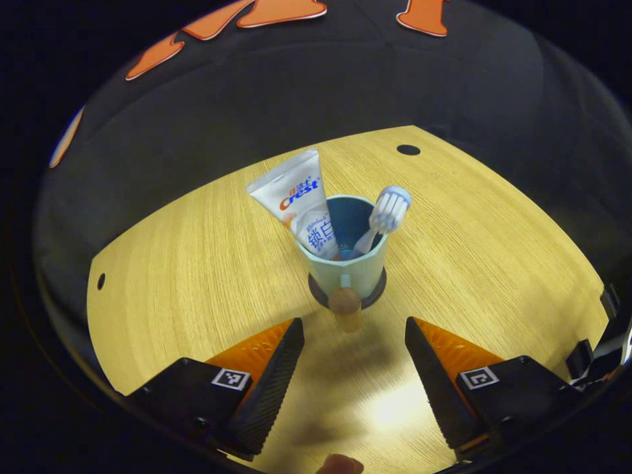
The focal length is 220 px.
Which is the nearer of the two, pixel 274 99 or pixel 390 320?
pixel 390 320

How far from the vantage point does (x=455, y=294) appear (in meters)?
0.179

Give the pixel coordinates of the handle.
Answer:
(345,302)

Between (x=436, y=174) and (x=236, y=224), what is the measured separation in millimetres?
334

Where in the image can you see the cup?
[349, 258]

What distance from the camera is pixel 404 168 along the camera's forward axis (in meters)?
0.322

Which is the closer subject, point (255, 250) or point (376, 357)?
point (376, 357)

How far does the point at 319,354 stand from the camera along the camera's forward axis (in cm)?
17.3

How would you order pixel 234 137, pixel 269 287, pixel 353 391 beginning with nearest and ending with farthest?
1. pixel 353 391
2. pixel 269 287
3. pixel 234 137

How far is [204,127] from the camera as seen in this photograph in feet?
1.010

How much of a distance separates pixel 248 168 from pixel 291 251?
0.261 meters

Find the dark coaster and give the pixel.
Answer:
(317,294)

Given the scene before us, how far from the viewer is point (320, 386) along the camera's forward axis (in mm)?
152

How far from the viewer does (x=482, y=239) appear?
0.210 metres

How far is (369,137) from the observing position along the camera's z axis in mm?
412

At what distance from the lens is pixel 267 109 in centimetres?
32.8

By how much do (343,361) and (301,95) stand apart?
470 millimetres

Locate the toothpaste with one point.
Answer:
(299, 203)

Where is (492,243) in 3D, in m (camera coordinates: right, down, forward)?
(0.224, 0.009, 0.203)

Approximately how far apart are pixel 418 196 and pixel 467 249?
0.377 feet

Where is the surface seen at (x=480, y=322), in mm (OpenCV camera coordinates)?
(164, 101, 152)
